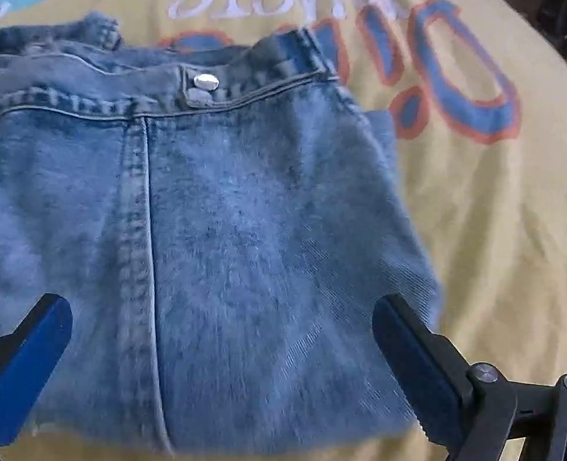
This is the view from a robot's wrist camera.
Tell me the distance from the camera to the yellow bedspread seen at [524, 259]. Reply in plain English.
Depth: 0.193 meters.
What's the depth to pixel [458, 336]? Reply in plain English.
0.171 meters or so.
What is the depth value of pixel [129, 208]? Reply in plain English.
Roughly 0.172 meters from the viewpoint.
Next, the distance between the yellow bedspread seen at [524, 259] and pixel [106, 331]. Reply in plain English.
Around 0.236 meters.
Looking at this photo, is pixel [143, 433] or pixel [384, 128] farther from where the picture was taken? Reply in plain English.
I think pixel [384, 128].
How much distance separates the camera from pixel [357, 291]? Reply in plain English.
It's roughly 0.159 meters from the lens.
